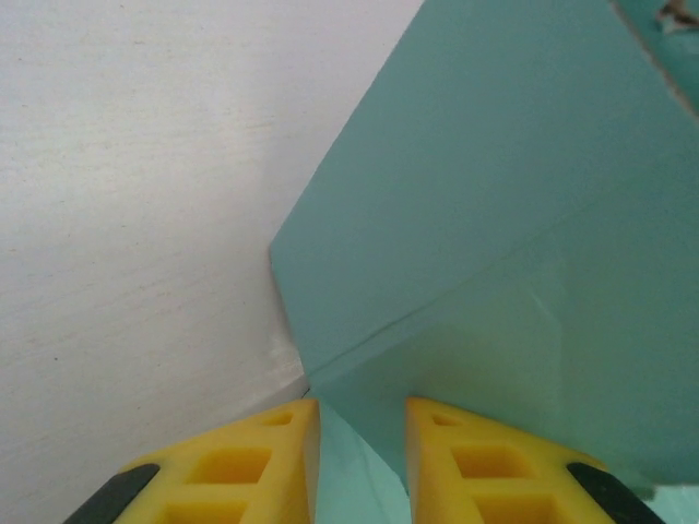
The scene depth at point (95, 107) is 11 cm.
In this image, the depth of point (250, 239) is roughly 13 cm.
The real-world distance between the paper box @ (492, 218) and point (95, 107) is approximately 11 cm.
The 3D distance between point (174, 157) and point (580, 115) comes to 10 cm.
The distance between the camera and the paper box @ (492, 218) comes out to 6 cm.
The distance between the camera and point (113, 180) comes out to 11 cm.
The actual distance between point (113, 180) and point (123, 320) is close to 4 cm.
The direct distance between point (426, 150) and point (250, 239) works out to 7 cm.
